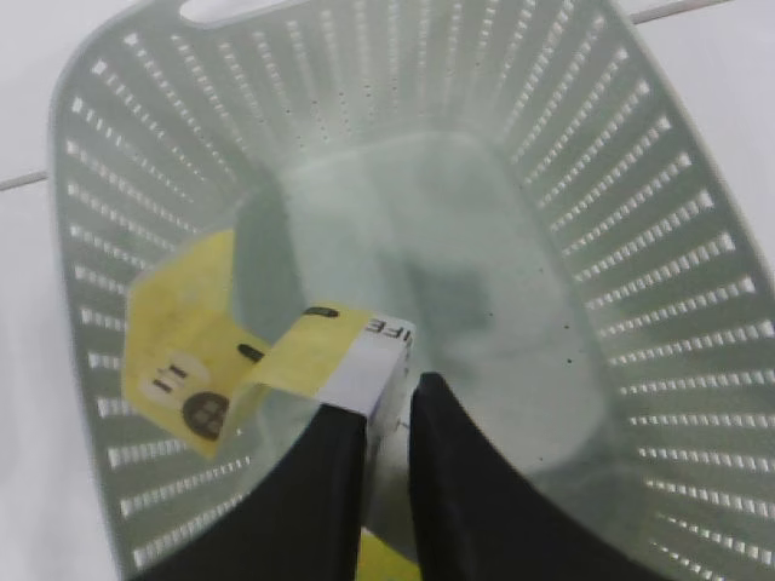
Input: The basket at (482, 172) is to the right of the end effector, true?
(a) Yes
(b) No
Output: (a) Yes
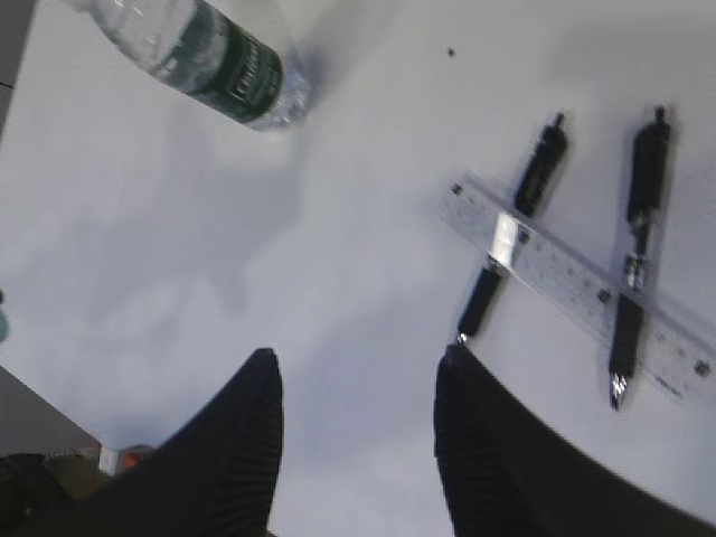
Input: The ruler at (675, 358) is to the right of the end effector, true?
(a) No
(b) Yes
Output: (b) Yes
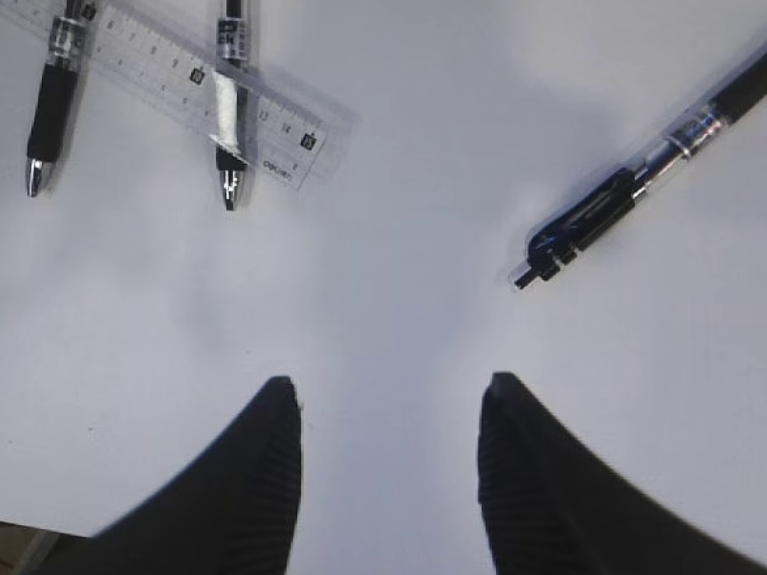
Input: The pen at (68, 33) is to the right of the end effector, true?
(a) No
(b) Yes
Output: (a) No
